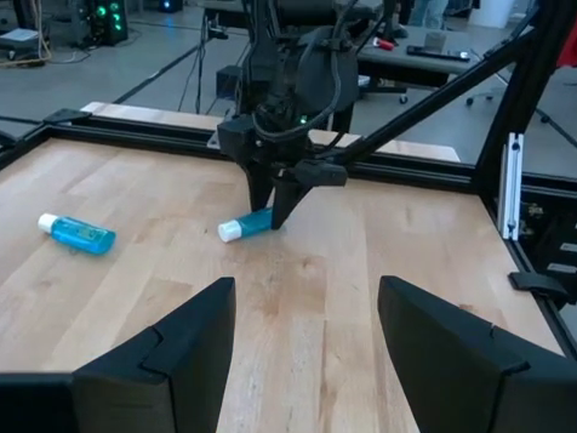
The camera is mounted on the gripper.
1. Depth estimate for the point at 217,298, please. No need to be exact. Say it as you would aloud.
three inches
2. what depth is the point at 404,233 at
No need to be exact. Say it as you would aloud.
twenty-one inches
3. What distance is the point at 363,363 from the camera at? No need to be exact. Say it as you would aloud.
fourteen inches
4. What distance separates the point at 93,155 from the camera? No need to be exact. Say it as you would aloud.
twenty-four inches
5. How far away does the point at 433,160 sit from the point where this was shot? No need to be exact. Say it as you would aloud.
twenty-seven inches
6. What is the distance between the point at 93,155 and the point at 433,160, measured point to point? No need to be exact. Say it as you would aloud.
twenty-two inches
